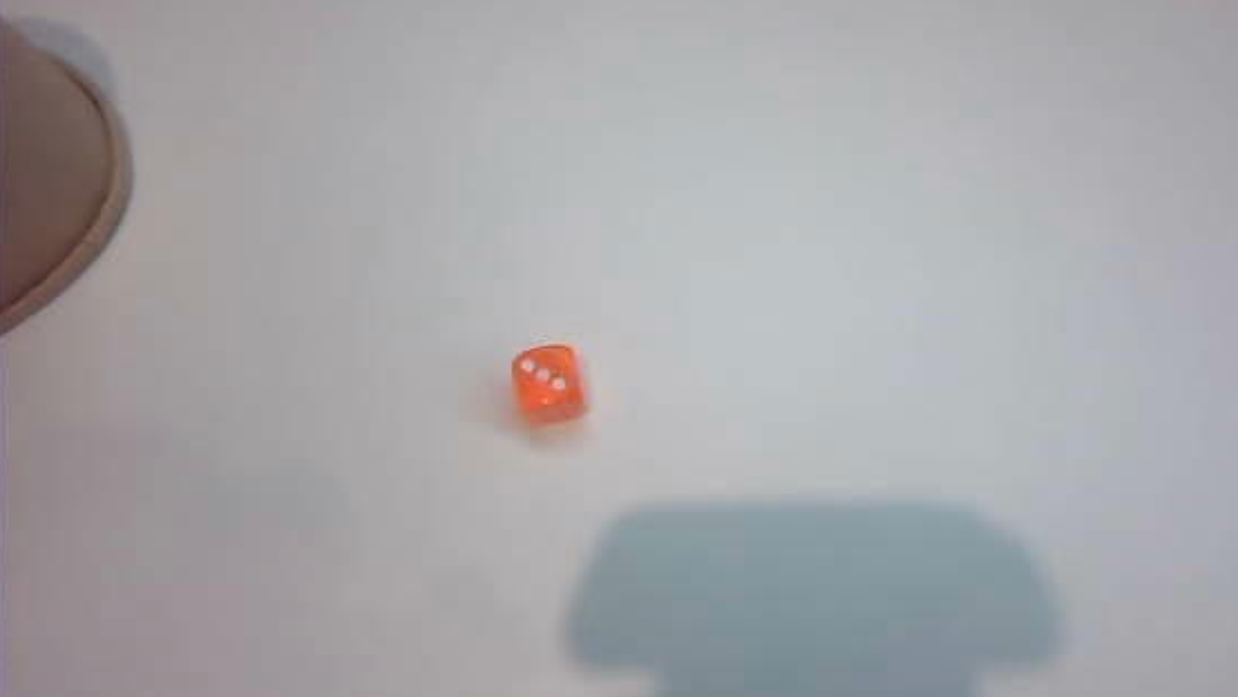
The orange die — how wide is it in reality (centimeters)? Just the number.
1.4
